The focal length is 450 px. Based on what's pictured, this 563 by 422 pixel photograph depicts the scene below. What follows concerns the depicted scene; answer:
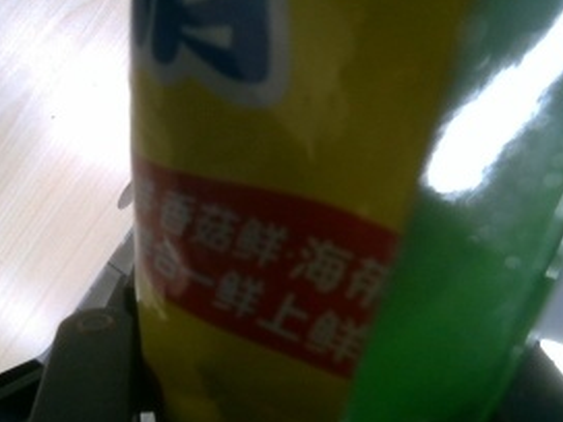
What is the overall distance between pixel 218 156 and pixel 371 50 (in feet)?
0.06

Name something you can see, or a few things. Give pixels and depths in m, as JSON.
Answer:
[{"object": "packet", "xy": [282, 178], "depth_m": 0.050}]

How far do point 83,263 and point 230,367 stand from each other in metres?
0.40

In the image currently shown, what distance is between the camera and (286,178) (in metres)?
0.05

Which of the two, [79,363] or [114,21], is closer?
[79,363]

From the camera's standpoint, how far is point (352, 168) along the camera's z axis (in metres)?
0.05

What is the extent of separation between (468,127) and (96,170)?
331mm

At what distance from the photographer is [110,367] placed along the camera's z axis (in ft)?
0.21

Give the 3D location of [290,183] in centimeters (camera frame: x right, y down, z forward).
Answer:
(0.1, -0.3, 5.0)

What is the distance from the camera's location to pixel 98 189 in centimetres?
35.5

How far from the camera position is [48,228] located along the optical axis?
325mm

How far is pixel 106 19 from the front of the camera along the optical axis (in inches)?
9.96

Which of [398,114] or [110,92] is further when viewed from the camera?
[110,92]

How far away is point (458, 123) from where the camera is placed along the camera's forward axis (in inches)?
1.89

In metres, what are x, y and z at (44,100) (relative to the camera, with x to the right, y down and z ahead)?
(-0.136, -0.064, 0.244)

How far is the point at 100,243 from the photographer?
41.6cm

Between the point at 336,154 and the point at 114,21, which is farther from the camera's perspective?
the point at 114,21
